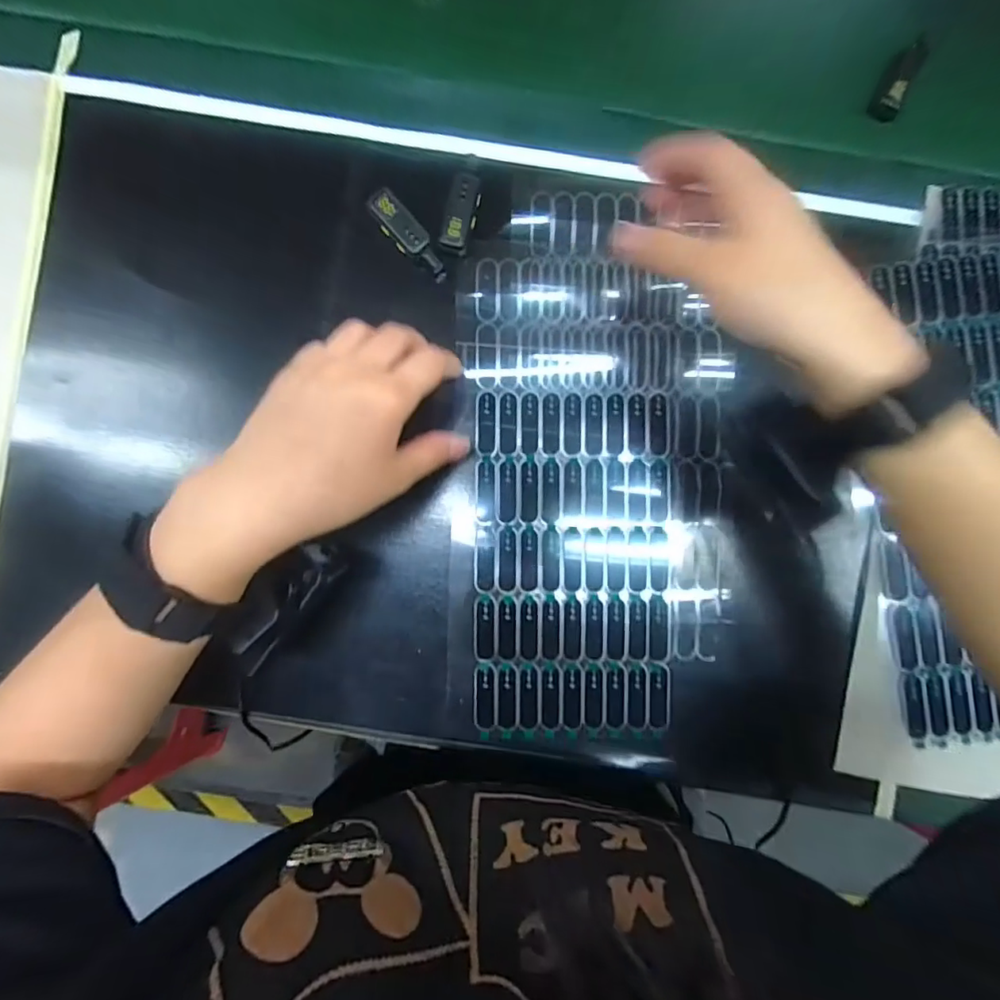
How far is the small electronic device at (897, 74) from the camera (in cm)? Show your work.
Endpoints: (923, 35), (879, 123)
True size: about 6.2 cm
Size in the image = sqrt((923 - 879)^2 + (123 - 35)^2) = 98 px
Focal length: about 530 px
Depth = focal length * true size / size in the image = 530 * 6.2 / 98 = 33.5 cm
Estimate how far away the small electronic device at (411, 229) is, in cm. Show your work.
Endpoints: (372, 194), (444, 277)
True size: about 6.6 cm
Size in the image = sqrt((444 - 372)^2 + (277 - 194)^2) = 110 px
Depth = focal length * true size / size in the image = 530 * 6.6 / 110 = 31.8 cm
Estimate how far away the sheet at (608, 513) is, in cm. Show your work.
Endpoints: (597, 191), (585, 757)
True size: about 34.6 cm
Size in the image = sqrt((597 - 585)^2 + (757 - 191)^2) = 566 px
Depth = focal length * true size / size in the image = 530 * 34.6 / 566 = 32.4 cm
